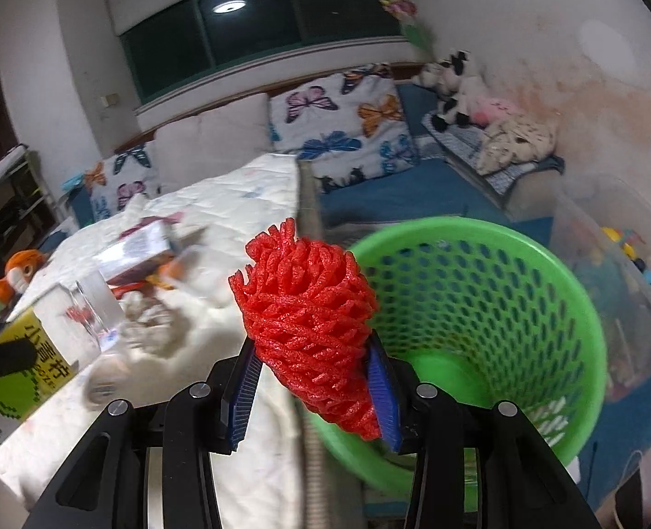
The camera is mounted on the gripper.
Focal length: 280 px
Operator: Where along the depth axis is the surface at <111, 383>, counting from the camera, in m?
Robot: 0.173 m
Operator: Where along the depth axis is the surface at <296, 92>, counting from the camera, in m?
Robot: 1.005 m
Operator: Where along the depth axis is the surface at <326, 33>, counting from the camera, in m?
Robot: 1.477 m
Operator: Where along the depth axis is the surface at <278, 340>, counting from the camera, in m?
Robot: 0.094 m
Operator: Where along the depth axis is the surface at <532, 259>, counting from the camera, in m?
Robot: 0.239 m
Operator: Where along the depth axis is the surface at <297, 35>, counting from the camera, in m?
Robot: 1.479 m
